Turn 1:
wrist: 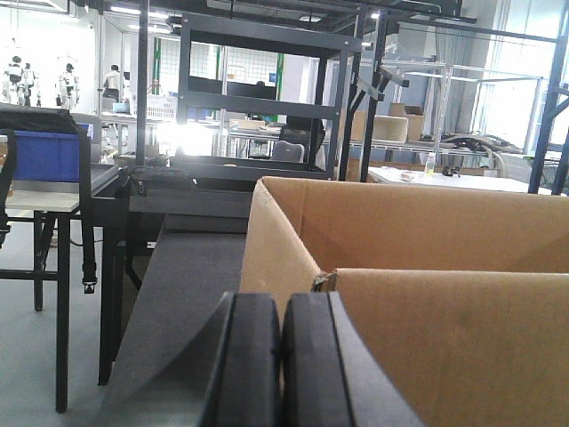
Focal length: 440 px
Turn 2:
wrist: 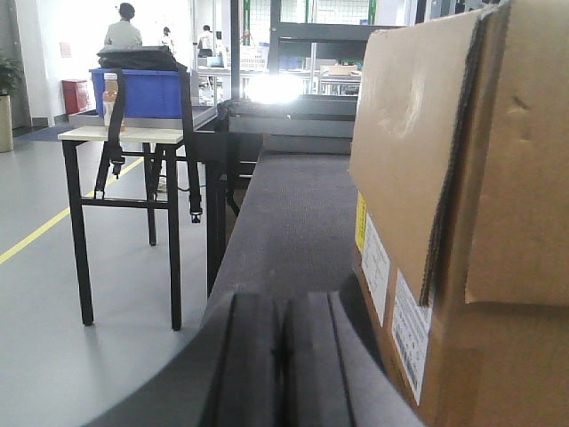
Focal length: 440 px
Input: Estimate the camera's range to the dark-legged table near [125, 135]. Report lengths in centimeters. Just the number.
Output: 146.1
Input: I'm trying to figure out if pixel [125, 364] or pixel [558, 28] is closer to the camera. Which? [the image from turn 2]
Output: pixel [558, 28]
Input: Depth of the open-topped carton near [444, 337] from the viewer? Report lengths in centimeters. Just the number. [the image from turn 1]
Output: 23.9
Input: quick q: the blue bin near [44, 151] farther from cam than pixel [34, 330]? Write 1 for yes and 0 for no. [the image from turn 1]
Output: 0
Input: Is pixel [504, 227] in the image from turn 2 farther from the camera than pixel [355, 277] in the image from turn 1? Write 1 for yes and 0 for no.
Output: 0
